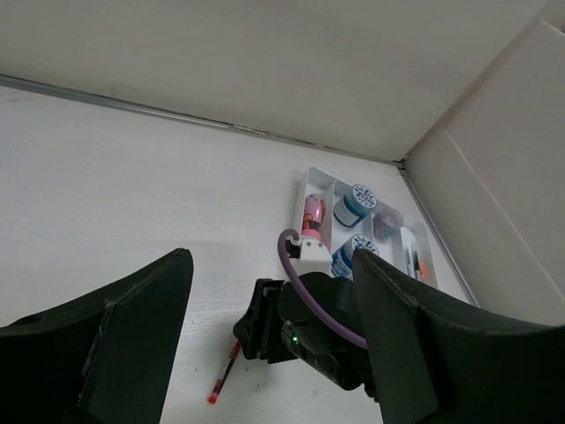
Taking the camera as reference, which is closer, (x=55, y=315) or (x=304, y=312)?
(x=55, y=315)

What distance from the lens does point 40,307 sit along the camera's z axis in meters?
0.40

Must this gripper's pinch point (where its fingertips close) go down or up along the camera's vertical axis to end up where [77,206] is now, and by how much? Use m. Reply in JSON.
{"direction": "up", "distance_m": 0.032}

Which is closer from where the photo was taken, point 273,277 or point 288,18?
point 273,277

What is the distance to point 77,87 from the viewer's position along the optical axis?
62.4cm

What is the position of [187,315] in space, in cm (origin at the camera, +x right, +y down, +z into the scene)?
(-13.5, 13.6, 47.6)

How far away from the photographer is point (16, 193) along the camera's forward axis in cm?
46.8

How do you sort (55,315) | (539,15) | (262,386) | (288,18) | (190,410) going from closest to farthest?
(55,315)
(190,410)
(262,386)
(288,18)
(539,15)

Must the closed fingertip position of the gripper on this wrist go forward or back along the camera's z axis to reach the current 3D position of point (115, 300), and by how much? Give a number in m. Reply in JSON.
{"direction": "back", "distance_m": 0.062}

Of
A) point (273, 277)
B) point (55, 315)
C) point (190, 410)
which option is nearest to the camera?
point (55, 315)

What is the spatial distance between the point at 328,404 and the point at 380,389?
0.44 metres

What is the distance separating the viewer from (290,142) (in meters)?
0.84

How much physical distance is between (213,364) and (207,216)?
0.24m

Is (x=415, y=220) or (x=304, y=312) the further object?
(x=415, y=220)

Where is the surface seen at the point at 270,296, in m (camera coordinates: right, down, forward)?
(-0.017, 0.091, 0.398)

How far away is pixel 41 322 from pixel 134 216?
49.4 centimetres

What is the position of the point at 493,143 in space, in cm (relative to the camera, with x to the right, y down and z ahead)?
(51.0, -17.9, 83.5)

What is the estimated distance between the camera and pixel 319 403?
48.8cm

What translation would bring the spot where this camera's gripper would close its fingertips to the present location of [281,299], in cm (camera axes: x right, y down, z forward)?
(0.2, 6.1, 17.6)

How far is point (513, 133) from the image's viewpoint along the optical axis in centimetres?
79.6

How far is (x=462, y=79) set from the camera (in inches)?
33.46

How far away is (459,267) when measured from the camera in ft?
2.92

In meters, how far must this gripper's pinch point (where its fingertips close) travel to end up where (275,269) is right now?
0.45

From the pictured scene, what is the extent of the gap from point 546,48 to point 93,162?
0.94m

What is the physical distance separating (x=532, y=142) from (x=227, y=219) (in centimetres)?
69.1

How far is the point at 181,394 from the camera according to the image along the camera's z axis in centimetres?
41.7

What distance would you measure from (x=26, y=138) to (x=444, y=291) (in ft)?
2.77
